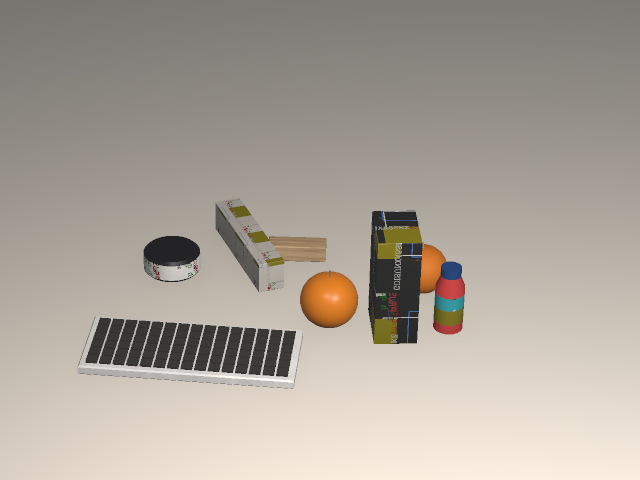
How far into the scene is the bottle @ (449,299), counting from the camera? ~2.87m
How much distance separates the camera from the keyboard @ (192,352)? ~2.82m
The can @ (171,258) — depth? ~3.00m
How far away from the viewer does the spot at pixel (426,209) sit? ~3.21m
